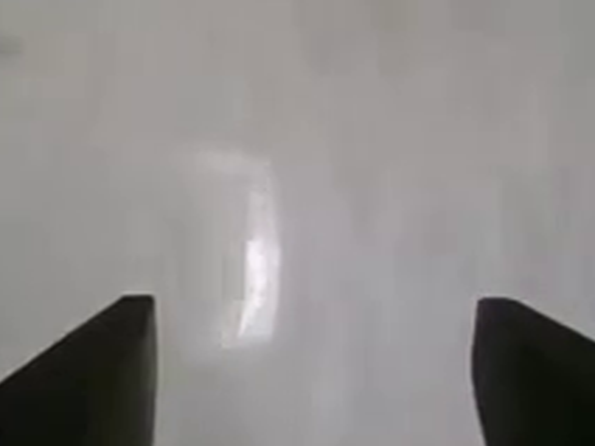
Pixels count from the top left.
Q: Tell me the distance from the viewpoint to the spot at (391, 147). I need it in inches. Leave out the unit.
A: 8.7
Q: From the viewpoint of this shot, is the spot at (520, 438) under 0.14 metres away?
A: Yes
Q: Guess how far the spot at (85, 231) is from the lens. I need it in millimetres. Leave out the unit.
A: 196
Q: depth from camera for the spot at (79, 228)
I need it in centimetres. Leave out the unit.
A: 19.6
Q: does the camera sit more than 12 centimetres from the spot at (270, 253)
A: Yes
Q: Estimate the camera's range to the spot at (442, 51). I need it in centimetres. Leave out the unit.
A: 23.0
